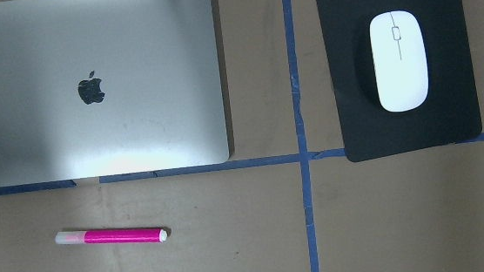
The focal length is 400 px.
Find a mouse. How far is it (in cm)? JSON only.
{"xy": [395, 34], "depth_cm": 45.4}
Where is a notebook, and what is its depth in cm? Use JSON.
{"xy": [110, 82], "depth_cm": 48.0}
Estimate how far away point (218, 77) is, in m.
0.477
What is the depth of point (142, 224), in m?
0.503
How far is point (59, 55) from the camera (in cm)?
47.7
